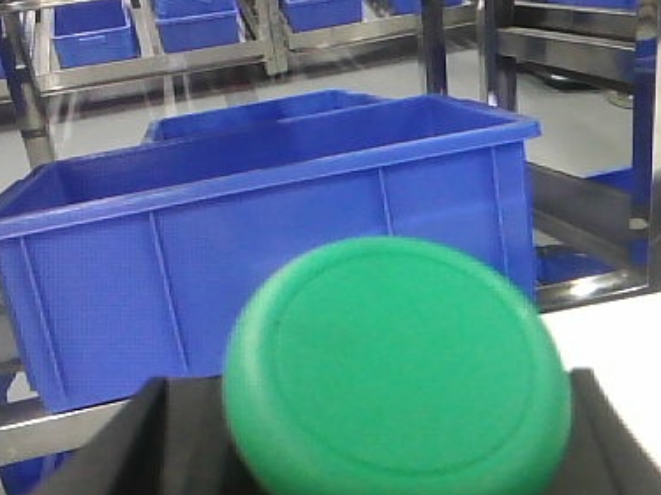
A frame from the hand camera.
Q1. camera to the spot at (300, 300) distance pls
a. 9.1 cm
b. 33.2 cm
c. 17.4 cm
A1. a

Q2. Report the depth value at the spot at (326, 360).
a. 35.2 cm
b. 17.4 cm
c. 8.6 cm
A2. c

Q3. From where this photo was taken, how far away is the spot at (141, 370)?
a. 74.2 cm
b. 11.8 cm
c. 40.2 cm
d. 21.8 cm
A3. a

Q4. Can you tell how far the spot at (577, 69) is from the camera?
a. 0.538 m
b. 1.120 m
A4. b

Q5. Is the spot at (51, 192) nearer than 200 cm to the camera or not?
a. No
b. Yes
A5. b

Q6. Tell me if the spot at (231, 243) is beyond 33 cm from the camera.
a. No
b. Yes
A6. b

